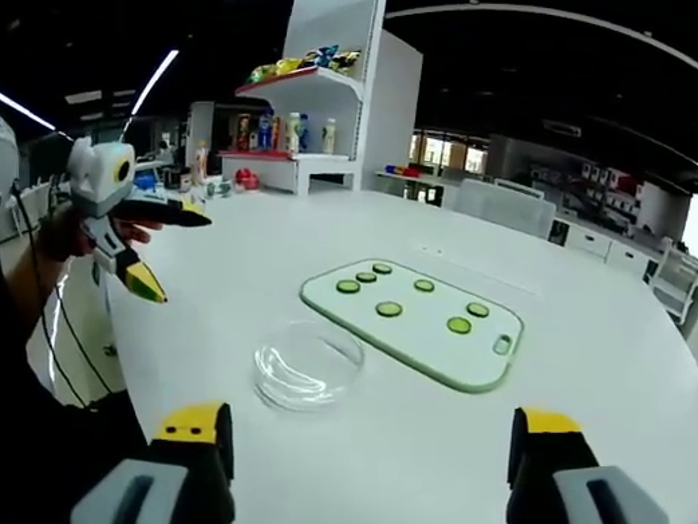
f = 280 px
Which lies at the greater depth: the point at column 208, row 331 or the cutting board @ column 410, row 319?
The cutting board @ column 410, row 319.

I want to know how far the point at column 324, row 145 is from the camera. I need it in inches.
50.0 in.

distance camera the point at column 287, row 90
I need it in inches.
47.9 in.

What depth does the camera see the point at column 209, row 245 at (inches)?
20.8 in.

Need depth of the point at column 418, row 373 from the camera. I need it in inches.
10.3 in.

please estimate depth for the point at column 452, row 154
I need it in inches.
210.2 in.

